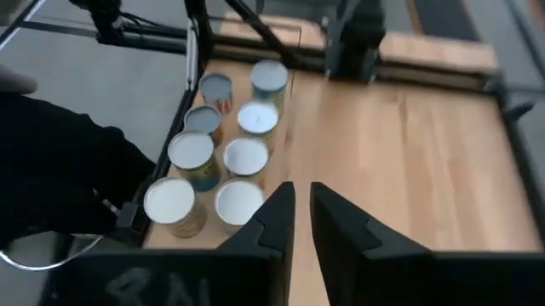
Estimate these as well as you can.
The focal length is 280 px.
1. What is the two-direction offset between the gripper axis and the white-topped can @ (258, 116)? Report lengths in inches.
left by 1.3, down by 1.8
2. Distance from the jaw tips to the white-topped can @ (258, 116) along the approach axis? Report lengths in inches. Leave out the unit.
13.5
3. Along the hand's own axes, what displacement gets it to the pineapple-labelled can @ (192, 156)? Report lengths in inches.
left by 5.2, down by 3.7, forward by 11.3
